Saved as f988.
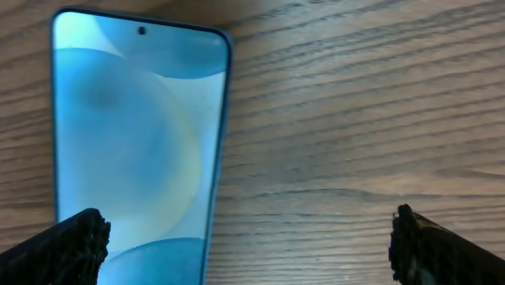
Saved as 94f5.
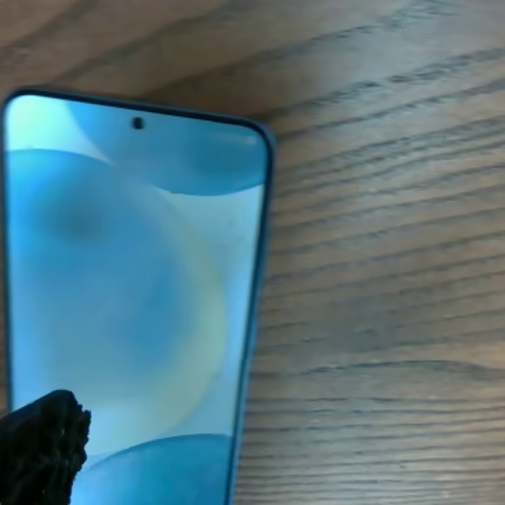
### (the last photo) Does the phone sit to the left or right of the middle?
left

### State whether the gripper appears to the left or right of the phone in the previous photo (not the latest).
right

